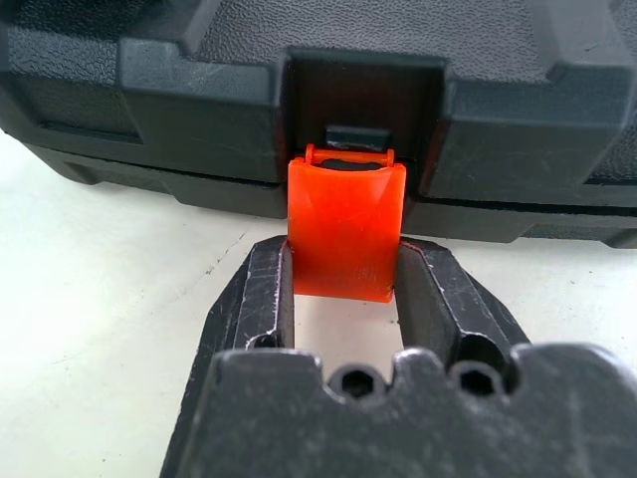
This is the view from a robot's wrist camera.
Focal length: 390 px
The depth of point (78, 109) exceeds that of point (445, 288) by 2.8 cm.
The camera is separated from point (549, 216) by 10.2 cm.
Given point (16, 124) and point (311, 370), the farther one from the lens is point (16, 124).
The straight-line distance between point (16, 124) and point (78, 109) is 2.4 cm.
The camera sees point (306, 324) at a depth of 12.0 cm.
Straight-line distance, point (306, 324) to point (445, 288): 5.8 cm.
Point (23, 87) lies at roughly 9.6 cm from the camera.
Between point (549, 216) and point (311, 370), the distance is 8.3 cm.
